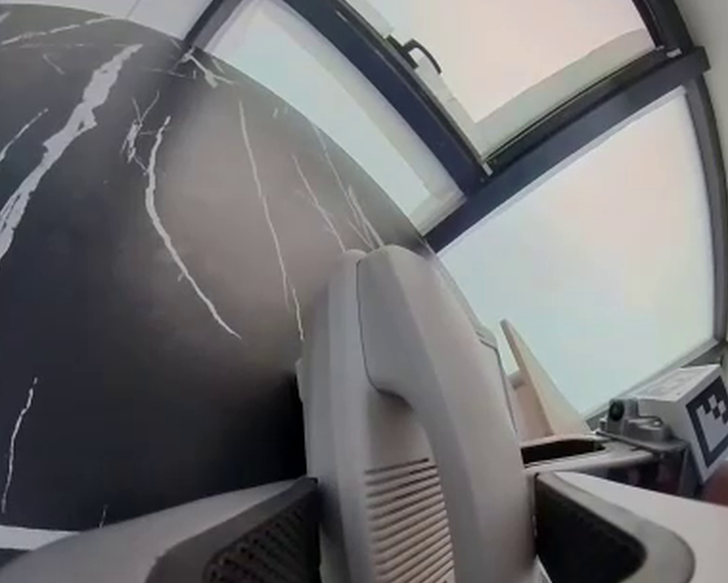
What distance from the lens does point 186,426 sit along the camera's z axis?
4.04 inches

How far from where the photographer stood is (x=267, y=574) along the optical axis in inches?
2.56

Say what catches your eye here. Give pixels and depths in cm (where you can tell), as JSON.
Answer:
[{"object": "handset", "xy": [485, 518], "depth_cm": 6.5}, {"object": "table", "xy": [22, 269]}]

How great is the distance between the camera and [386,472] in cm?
9.4

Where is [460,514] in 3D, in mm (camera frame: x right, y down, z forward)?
(27, 68, 69)

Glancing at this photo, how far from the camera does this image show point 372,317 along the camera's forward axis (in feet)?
0.365

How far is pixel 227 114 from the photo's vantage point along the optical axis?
0.293m

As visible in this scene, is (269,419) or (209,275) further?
(209,275)

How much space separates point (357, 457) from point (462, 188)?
2.818ft

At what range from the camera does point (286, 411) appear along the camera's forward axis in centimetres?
13.7

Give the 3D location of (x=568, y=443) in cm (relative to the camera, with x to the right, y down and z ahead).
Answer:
(15.1, 11.5, 16.3)

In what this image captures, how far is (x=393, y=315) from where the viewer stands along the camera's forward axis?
0.106m

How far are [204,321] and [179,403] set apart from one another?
0.144ft

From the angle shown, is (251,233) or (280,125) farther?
(280,125)

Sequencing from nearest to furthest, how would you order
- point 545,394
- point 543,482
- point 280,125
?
point 543,482 < point 280,125 < point 545,394

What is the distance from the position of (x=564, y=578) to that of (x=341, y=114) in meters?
0.962

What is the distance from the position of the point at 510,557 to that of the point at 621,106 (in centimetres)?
104.9

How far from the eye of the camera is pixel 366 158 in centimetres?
85.0
